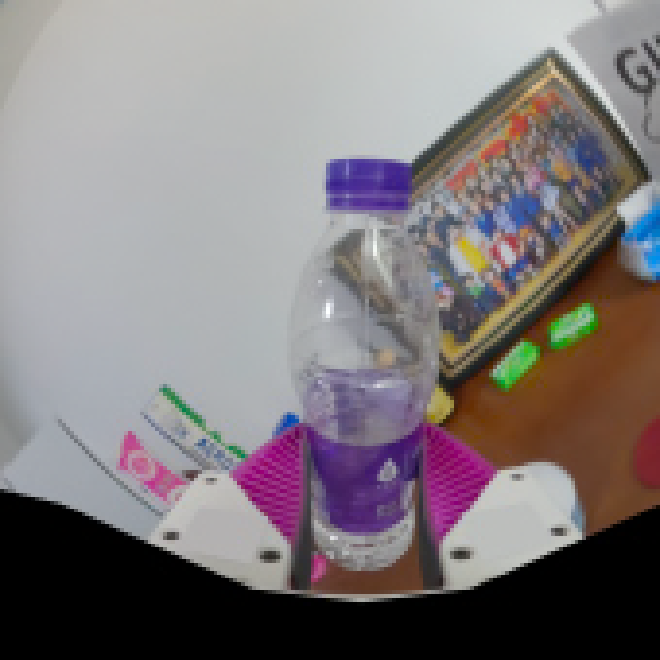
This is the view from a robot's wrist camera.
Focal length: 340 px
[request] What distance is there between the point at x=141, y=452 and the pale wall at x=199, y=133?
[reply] Somewhere around 0.577 meters.
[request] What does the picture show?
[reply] A gripper holds a clear plastic bottle with a purple cap and label in front of a framed group photo on a brown surface.
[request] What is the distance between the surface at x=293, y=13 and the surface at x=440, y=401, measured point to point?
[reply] Estimated: 0.782 meters.
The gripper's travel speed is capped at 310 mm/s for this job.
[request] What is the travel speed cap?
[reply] 310 mm/s
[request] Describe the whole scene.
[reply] A gripper with ribbed magenta fingers and white mounts holds a clear bottle with a purple cap. Behind it, a framed group photo stands on a brown surface against a pale wall. Two small green packets lie near the frame, and a pink item and a packet with green and blue markings are on the left.
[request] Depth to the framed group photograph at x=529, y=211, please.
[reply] That's 0.473 meters.
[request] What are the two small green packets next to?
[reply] The framed group photo
